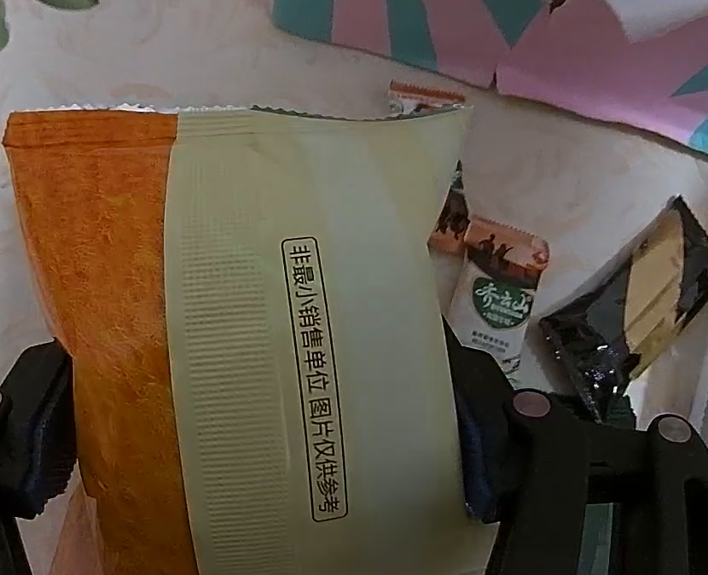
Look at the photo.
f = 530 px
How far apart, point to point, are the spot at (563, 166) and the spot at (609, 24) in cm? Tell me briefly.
I get 5.5 centimeters.
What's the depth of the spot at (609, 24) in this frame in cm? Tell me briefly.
Depth: 14.0 centimeters.
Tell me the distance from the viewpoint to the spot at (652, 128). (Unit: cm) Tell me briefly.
I'd say 18.7 centimeters.
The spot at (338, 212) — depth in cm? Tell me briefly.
Looks like 9.0 centimeters.
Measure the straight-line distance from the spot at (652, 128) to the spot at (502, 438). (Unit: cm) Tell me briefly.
Somewhere around 16.7 centimeters.
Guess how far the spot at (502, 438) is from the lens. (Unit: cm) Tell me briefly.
About 8.3 centimeters from the camera.
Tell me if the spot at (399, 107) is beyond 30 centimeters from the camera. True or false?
False
